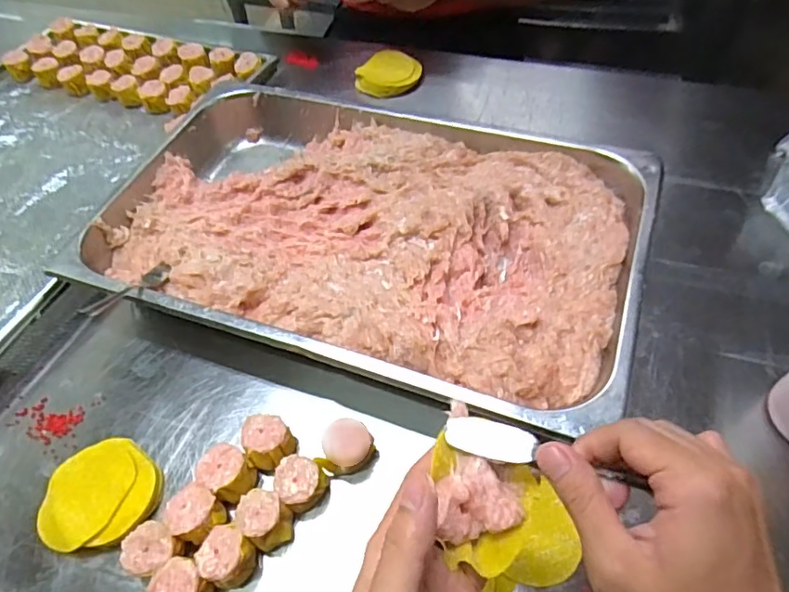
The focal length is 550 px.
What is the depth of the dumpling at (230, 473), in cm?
43.2
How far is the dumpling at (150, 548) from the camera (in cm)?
40.0
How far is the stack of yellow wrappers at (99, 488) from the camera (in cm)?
43.7
